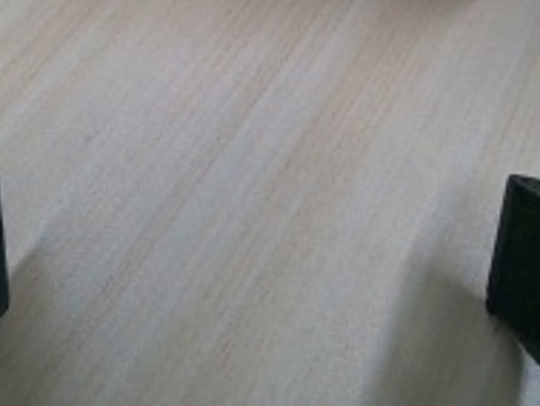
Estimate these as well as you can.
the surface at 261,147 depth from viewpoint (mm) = 118
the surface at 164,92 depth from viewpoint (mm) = 121
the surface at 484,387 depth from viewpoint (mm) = 104
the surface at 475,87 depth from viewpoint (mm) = 129
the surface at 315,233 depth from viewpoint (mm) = 112
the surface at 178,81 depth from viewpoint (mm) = 123
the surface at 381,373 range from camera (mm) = 103
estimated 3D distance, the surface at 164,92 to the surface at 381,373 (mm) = 65
